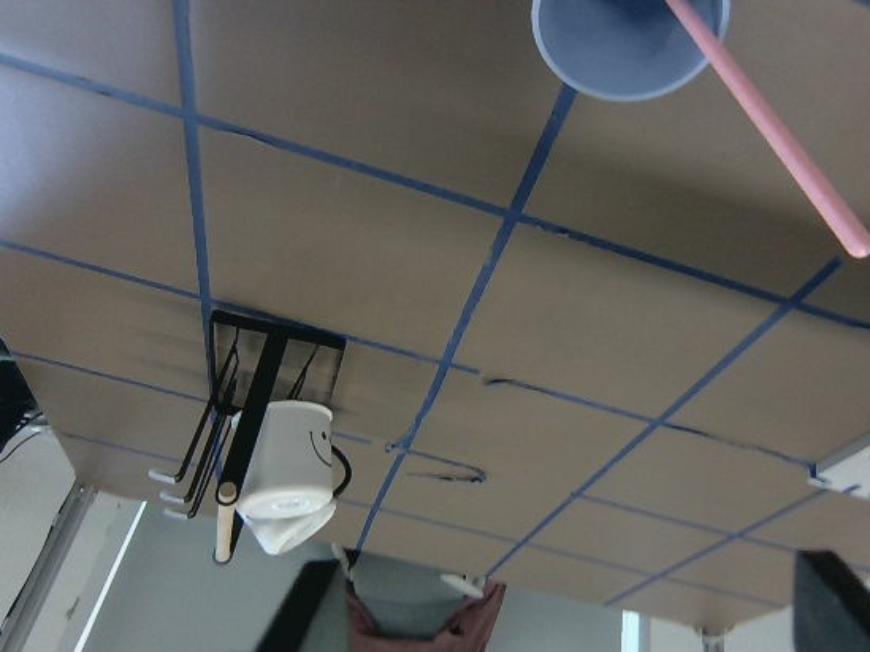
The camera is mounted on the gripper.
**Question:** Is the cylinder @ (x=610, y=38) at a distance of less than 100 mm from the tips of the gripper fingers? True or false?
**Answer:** false

